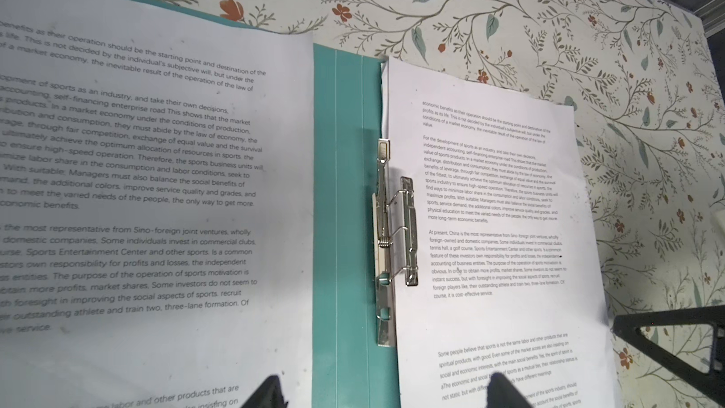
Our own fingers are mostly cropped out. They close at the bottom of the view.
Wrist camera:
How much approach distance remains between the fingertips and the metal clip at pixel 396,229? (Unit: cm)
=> I'd say 12.0cm.
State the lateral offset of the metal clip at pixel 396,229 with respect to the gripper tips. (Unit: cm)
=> It comes to 1.0cm right.
